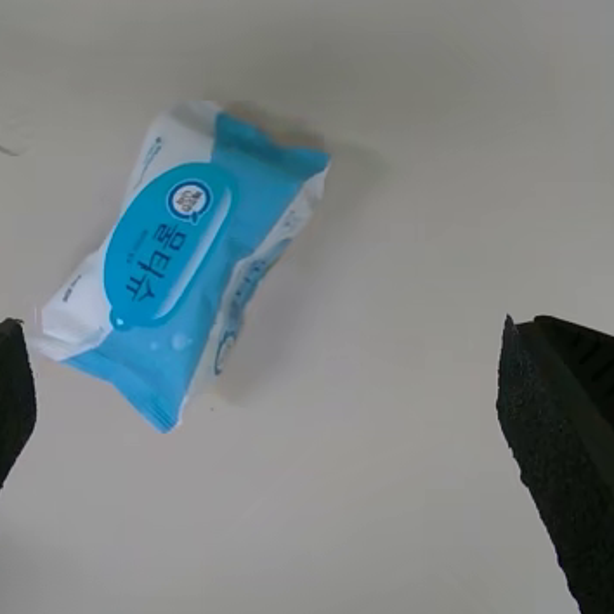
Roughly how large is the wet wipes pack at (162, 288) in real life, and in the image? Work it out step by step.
Real span ≈ 14.5 cm
Opposite edges: (108, 381), (257, 129)
Apparent span = sqrt((257 - 108)^2 + (381 - 129)^2) = 293 px
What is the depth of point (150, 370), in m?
0.302
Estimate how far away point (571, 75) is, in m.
0.354
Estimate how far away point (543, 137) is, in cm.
35.0
